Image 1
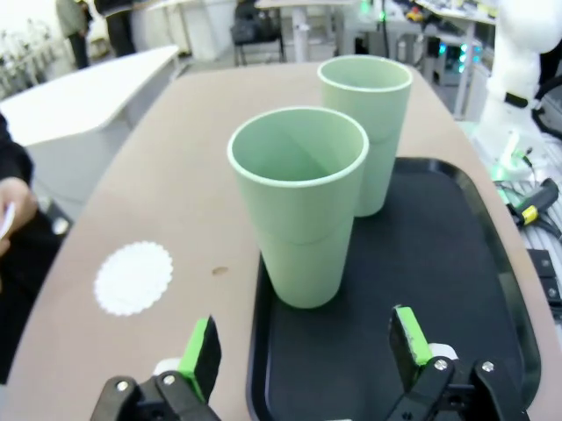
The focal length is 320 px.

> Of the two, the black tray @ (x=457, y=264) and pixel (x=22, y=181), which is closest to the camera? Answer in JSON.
{"result": "black tray @ (x=457, y=264)"}
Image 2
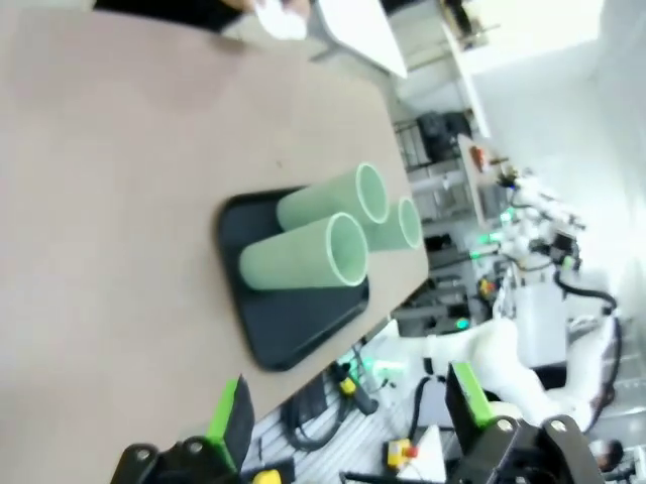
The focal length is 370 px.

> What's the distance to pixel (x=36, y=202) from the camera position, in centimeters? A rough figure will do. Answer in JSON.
{"result_cm": 29}
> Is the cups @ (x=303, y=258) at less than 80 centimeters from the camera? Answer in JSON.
{"result": true}
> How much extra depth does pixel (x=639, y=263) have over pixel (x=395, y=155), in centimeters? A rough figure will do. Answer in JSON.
{"result_cm": 248}
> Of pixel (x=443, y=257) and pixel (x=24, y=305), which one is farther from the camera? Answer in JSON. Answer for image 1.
{"result": "pixel (x=24, y=305)"}
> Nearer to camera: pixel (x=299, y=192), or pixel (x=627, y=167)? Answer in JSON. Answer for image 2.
{"result": "pixel (x=299, y=192)"}
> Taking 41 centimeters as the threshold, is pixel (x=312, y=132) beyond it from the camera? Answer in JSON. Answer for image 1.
{"result": false}
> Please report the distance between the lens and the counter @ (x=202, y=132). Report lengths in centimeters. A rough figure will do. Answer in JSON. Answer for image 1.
{"result_cm": 52}
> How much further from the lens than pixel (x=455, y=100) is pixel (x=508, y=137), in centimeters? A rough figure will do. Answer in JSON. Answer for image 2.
{"result_cm": 69}
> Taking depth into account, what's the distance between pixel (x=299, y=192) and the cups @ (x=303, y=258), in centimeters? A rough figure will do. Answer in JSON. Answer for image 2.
{"result_cm": 17}
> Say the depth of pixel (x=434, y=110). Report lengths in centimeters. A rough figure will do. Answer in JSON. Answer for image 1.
{"result_cm": 51}
